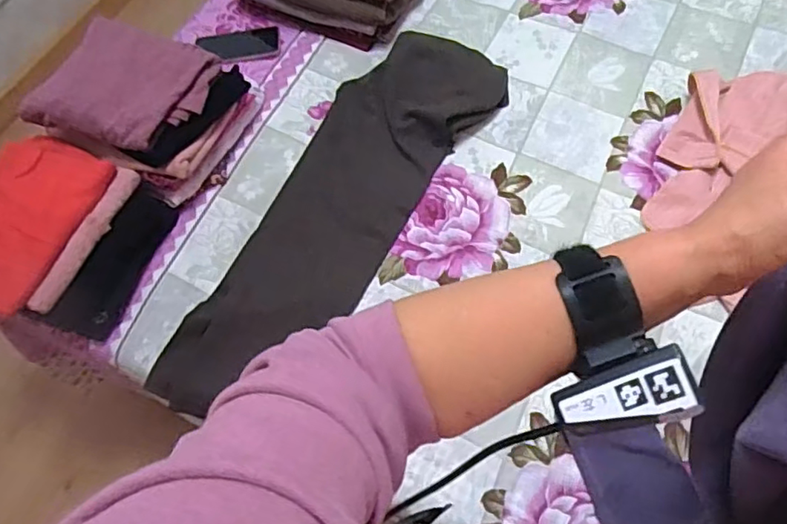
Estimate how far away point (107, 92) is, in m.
0.88
